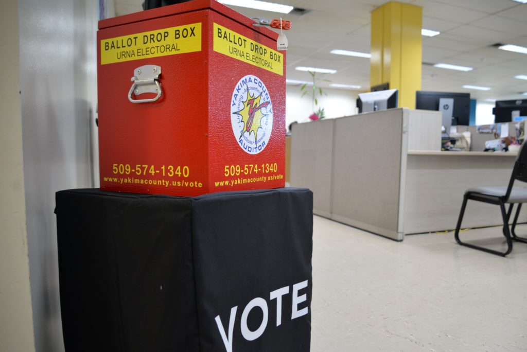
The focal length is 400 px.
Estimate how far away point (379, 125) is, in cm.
341.3
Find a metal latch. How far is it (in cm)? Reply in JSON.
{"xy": [145, 83], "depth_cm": 97.2}
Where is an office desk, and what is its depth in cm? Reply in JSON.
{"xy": [451, 186], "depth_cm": 357.2}
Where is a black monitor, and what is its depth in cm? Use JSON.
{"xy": [454, 110], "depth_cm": 412.9}
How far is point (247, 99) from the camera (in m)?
1.035
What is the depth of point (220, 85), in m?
0.944
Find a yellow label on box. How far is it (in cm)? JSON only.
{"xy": [152, 44], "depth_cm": 97.0}
